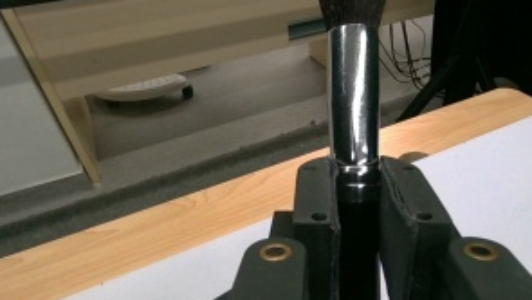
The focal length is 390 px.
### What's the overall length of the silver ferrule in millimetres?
~40 millimeters

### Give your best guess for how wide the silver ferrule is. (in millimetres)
~11 millimeters

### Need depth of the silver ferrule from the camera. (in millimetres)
~87 millimeters

